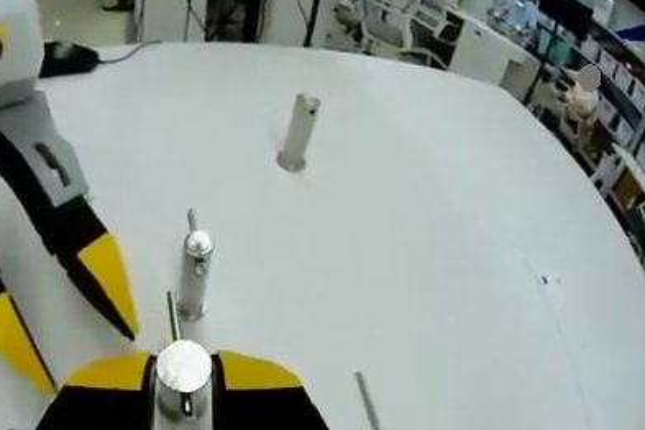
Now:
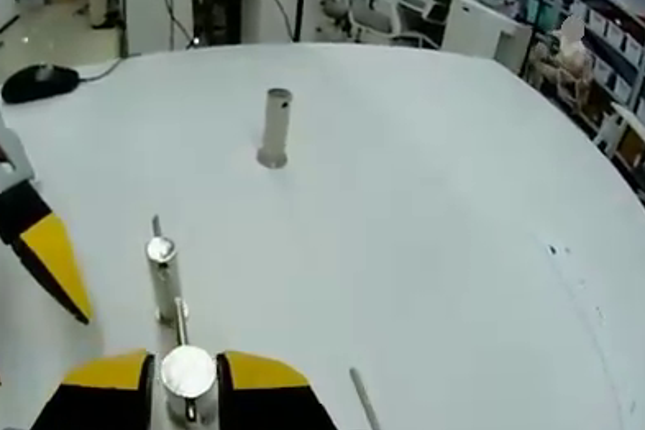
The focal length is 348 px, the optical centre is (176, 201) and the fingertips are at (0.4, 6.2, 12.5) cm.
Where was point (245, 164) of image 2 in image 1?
[265, 165]
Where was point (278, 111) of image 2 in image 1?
[304, 117]
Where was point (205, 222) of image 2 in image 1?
[228, 218]
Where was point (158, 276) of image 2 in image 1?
[194, 270]
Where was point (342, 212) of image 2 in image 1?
[356, 222]
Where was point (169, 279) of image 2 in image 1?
[205, 274]
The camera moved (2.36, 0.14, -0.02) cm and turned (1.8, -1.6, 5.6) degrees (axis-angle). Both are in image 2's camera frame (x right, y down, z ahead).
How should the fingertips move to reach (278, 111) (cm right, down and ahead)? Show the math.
In image 1: (304, 117)
Lens distortion: too large to triangulate
Estimated depth ~ 25.3 cm
Right of the camera ~ 7.8 cm
Down from the camera ~ -6.9 cm
From the fingertips = (right, down, depth) - fingertips = (7.8, -6.9, 25.3) - (0.4, 6.2, 12.5) = (7.4, -13.1, 12.8) cm
Would the fingertips close on that exact spot? no
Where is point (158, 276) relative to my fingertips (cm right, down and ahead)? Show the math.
In image 1: (194, 270)
Lens distortion: small
Without the rotation = (194, 270) rotated by (-1.8, 1.6, -5.6) degrees = (211, 279)
Shift in x = 211 - 158 = 53 px
Pixels from centre = 211 - 176 = 35 px
Depth = (focal length * move right - pixels from centre * move ahead) / shift = (348 * 2.36 - 35 * (-0.02)) / 53 = (821.28 - (-0.7)) / 53 = 821.98 / 53 = 15.5 cm
Right of the camera = (x - centre x) * depth / focal length = (158 - 176) * 15.5 / 348 = -0.8 cm
Down from the camera = (y - centre y) * depth / focal length = (276 - 201) * 15.5 / 348 = 3.3 cm
From the fingertips = (right, down, depth) - fingertips = (-0.8, 3.3, 15.5) - (0.4, 6.2, 12.5) = (-1.2, -2.9, 3.0) cm
Would the fingertips close on that exact spot? no
